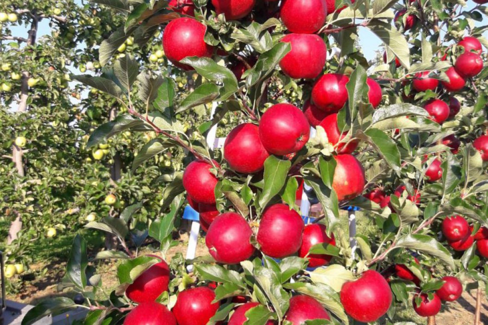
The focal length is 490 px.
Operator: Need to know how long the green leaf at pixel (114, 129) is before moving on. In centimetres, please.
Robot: 8.6
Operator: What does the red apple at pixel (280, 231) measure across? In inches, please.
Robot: 3.1
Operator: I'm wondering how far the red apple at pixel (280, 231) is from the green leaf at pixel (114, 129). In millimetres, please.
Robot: 283
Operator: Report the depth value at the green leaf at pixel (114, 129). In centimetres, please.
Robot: 71.7
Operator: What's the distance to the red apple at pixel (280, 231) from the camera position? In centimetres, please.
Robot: 70.7
